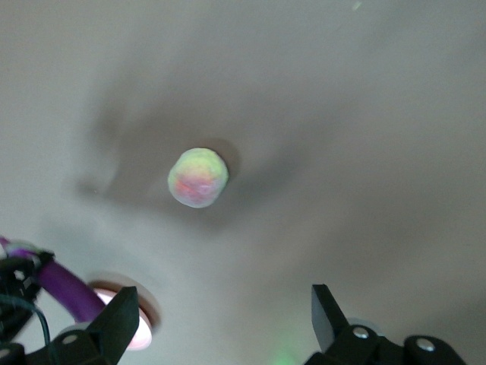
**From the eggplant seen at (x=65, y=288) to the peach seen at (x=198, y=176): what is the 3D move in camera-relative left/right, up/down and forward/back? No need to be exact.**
0.19 metres to the right, 0.15 metres up and 0.03 metres back.

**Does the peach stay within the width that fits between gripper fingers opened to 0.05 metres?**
No.

